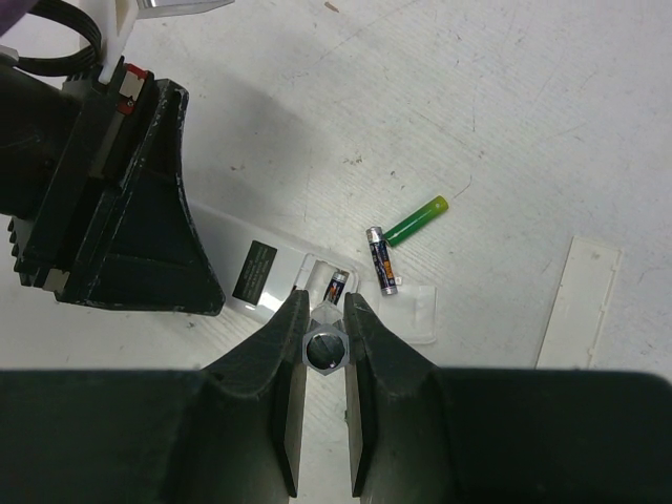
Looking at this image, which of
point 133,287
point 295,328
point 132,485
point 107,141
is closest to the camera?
point 132,485

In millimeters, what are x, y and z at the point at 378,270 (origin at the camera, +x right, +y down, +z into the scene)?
(27, 12, 251)

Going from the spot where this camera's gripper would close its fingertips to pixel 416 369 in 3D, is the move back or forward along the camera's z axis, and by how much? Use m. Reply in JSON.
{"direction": "back", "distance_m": 0.069}

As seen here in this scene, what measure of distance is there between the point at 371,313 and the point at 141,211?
118 millimetres

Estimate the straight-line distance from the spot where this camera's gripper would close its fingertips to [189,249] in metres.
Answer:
0.091

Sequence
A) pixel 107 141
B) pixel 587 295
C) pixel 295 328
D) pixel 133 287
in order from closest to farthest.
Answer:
pixel 295 328 → pixel 107 141 → pixel 133 287 → pixel 587 295

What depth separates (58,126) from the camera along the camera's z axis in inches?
6.09

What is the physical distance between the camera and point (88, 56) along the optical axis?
0.157 metres

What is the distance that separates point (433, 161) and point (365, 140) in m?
0.046

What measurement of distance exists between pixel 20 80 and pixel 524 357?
0.906ft

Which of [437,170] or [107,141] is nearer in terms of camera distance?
[107,141]

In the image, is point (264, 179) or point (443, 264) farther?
point (264, 179)

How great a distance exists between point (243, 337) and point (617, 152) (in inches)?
10.21

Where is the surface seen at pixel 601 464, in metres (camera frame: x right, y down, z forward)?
(0.019, 0.016, 0.030)

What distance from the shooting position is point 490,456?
1.18 inches

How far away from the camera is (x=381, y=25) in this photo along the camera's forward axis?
279 mm

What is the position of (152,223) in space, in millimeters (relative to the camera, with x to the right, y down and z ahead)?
(-82, -12, 187)

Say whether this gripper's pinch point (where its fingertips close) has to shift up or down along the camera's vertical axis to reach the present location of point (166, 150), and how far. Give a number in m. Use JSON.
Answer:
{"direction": "up", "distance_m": 0.062}

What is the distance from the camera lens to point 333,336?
0.109 meters

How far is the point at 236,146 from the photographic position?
0.926 ft

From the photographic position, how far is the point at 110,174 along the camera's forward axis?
0.168 meters

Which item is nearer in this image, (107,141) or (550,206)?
(107,141)

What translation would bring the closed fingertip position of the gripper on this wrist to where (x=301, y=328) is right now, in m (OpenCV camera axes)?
(-0.005, 0.002, -0.041)

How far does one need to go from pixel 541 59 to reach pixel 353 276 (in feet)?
0.605

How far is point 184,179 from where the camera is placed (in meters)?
0.284

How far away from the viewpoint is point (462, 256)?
0.254m

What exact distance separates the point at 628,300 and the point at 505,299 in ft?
0.227
